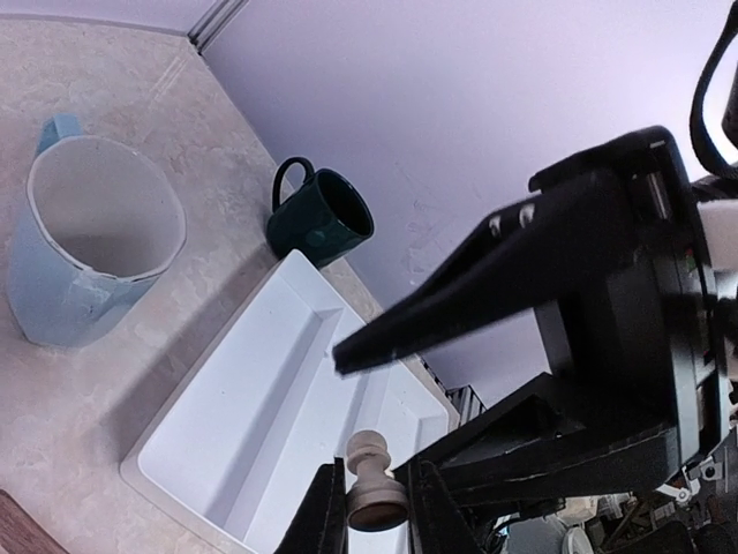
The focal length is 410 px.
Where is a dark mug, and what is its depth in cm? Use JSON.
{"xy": [324, 219], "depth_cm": 38.8}
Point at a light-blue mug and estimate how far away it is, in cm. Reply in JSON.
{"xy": [98, 233], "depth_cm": 20.7}
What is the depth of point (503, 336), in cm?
60.6
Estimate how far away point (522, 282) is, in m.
0.082
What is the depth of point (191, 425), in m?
0.247
